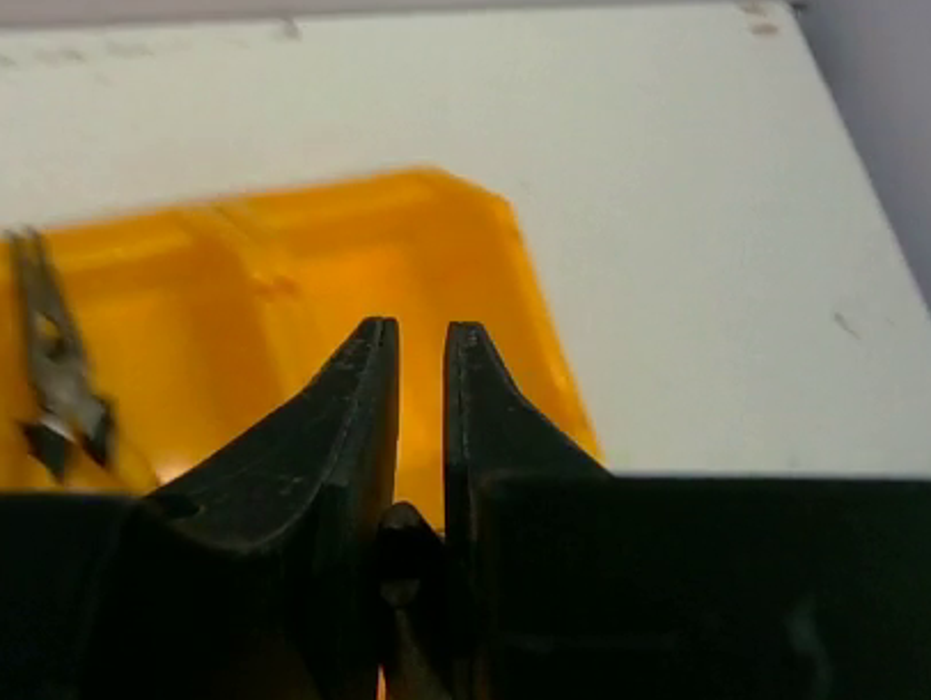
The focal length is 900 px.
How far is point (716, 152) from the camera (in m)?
0.614
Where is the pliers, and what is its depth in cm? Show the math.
Pixel: (74, 414)
Edge pixels: (7, 237), (76, 444)
Size in pixels = √((76 - 7)² + (444 - 237)²) = 218 px
True size ≈ 8.1 cm
Depth = focal length · true size / size in pixels = 900 · 8.1 / 218 = 33.4 cm
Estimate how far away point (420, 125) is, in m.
0.497
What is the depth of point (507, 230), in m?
0.404
